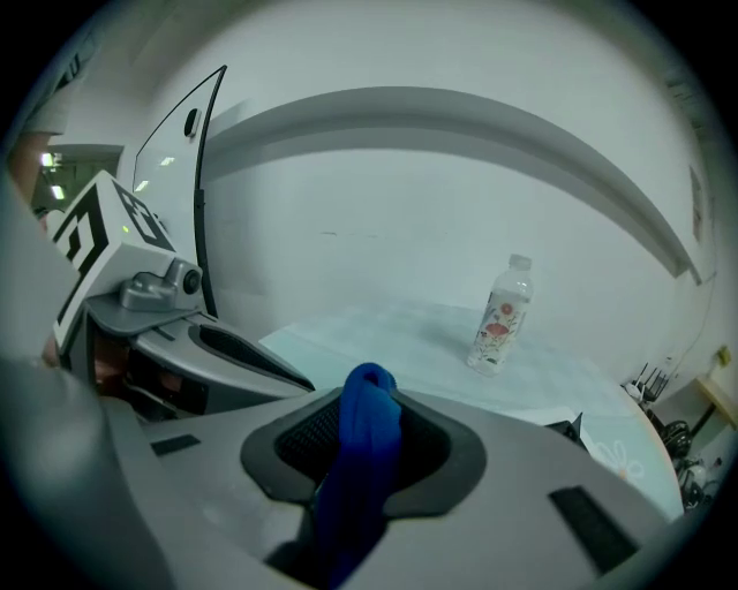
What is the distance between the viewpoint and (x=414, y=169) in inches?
20.63

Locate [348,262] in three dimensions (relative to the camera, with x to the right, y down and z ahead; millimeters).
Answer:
(-81, -156, 688)

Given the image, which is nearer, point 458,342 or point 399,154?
point 458,342

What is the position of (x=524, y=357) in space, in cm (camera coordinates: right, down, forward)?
(39.6, 14.5, 34.6)

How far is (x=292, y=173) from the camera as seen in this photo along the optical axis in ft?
1.982

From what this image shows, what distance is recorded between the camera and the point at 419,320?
51.7 centimetres

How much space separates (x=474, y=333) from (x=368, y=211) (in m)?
0.551

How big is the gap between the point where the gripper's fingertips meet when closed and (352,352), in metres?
0.258

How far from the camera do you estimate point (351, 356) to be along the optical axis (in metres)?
0.342

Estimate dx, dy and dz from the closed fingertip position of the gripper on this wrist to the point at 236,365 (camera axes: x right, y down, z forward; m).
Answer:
(-0.063, -0.018, -0.030)

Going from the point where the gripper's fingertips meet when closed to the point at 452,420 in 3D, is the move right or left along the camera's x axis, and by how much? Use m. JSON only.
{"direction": "right", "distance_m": 0.042}

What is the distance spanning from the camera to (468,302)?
0.638 m

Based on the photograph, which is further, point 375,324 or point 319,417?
point 375,324

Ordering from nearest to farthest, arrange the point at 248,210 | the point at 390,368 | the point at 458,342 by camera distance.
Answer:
the point at 390,368 → the point at 458,342 → the point at 248,210

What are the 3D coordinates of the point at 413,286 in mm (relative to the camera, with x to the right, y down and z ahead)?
(173, -57, 666)

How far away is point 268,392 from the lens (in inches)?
2.97

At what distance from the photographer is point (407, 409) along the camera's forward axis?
0.076 metres

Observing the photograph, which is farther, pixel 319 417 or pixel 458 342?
pixel 458 342

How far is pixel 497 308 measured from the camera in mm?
265

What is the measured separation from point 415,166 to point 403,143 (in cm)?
10.2

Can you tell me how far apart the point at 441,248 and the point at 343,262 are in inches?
15.11

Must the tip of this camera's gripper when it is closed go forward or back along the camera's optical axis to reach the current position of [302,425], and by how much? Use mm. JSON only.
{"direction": "back", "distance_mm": 46}

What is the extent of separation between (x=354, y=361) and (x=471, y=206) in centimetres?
63.2

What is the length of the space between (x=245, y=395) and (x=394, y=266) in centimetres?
63.7

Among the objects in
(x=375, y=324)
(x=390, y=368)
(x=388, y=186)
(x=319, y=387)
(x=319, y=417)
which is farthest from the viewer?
(x=388, y=186)

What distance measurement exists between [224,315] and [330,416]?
129.2cm

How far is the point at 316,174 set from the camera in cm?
59.2
